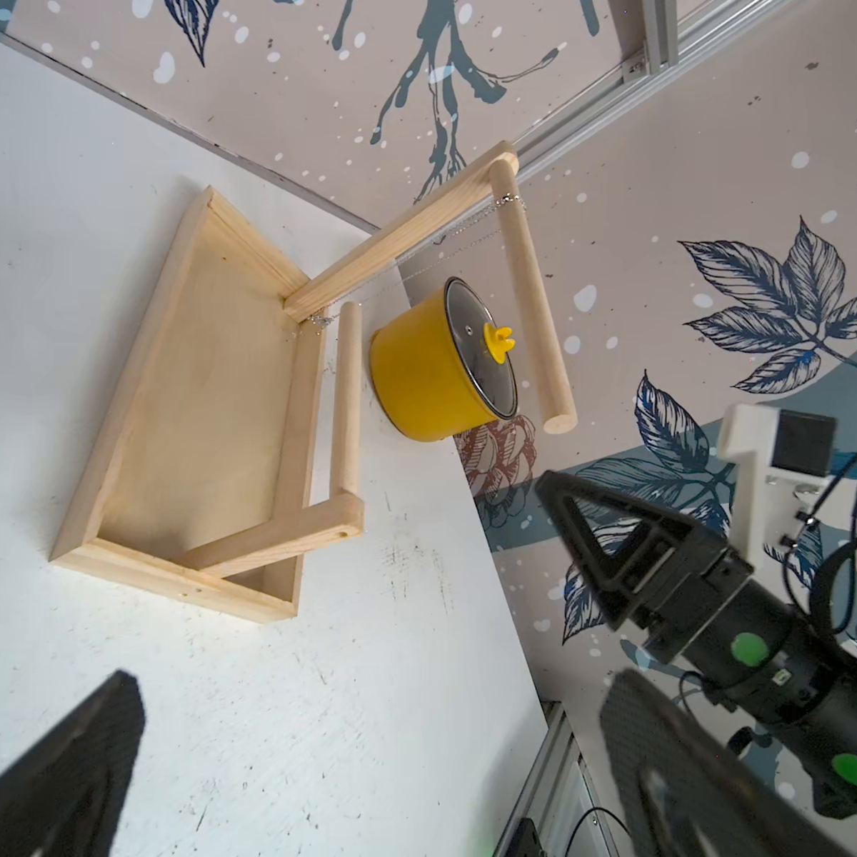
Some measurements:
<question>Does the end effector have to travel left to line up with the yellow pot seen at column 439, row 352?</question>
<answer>no</answer>
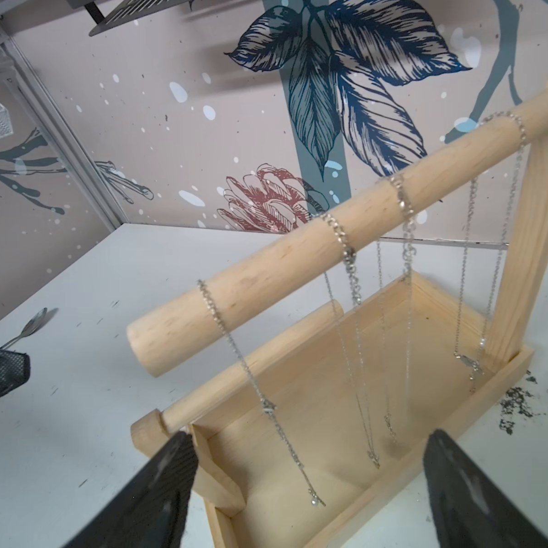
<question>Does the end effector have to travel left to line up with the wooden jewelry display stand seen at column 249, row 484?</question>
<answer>yes</answer>
